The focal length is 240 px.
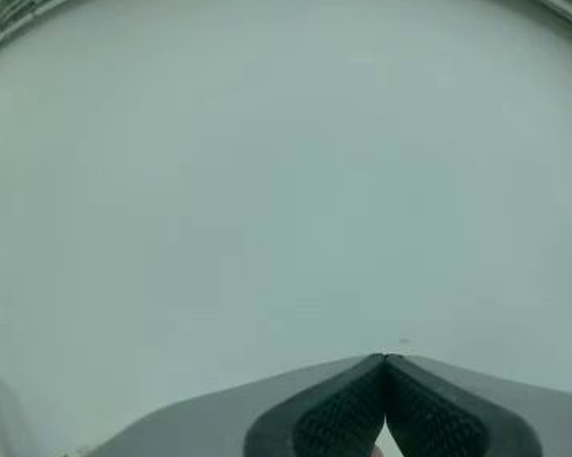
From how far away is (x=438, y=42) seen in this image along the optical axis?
0.630 m

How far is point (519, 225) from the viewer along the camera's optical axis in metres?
0.456

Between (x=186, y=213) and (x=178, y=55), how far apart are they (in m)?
0.544

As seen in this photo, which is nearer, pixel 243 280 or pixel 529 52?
pixel 243 280

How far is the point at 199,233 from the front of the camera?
571 millimetres

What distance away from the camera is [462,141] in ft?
1.748

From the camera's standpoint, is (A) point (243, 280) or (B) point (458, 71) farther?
(B) point (458, 71)

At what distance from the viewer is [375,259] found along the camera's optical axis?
1.644 ft

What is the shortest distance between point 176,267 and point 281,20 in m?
0.813

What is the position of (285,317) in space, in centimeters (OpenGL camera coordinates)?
(-0.8, -18.4, -50.4)

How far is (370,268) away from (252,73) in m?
0.622

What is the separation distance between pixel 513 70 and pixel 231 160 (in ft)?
3.495

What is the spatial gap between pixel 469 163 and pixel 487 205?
0.421ft

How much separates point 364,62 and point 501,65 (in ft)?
1.890

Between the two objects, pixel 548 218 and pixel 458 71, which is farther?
pixel 458 71

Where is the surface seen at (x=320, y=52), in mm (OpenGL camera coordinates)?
(70, 531, -655)

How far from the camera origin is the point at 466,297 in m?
0.445

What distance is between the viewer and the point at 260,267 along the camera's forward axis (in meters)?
0.534

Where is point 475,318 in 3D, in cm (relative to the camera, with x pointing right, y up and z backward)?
(43.1, -22.0, -43.0)

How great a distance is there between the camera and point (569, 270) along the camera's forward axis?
39.3cm

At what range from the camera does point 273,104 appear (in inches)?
24.60
